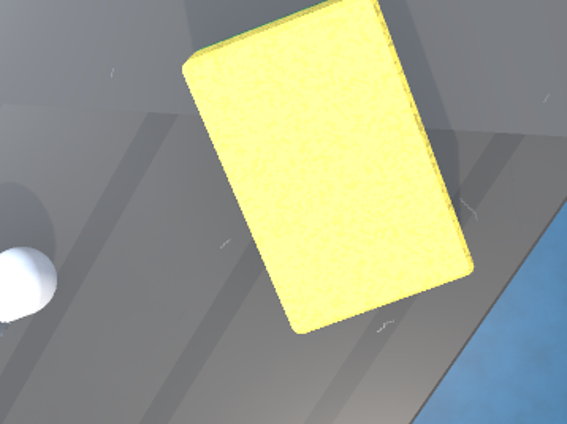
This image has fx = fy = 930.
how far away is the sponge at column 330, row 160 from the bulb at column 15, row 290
5.1 inches
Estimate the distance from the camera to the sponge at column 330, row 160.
12.9 inches
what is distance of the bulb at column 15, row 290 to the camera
14.0 inches
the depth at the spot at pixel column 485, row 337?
52.9 inches
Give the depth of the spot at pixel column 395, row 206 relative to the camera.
13.1 inches
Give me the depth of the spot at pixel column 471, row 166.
14.2 inches
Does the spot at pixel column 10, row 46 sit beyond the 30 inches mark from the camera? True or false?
false
